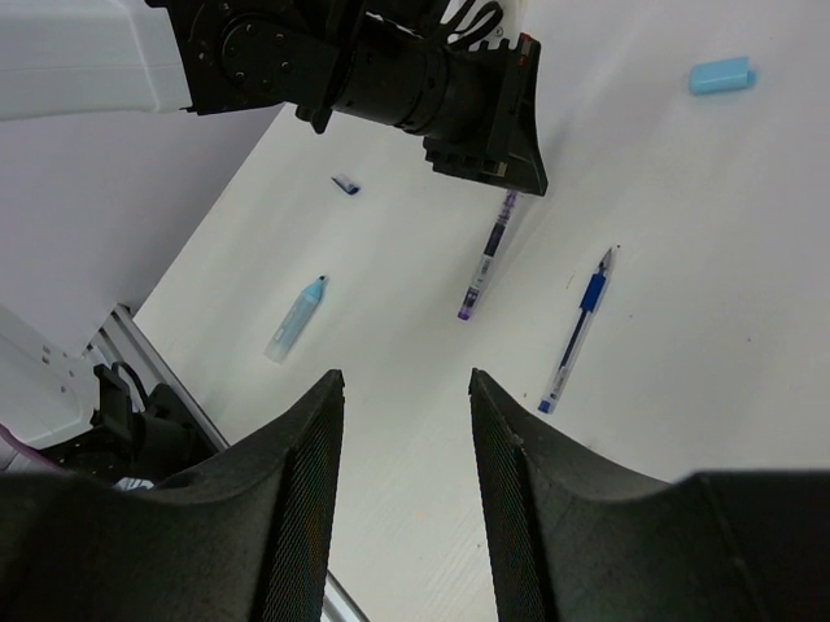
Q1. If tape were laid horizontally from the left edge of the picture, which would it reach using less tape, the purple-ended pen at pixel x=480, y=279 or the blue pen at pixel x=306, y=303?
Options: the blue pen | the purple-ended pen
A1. the blue pen

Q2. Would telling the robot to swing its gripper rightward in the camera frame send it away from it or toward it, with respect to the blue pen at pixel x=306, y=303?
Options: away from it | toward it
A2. away from it

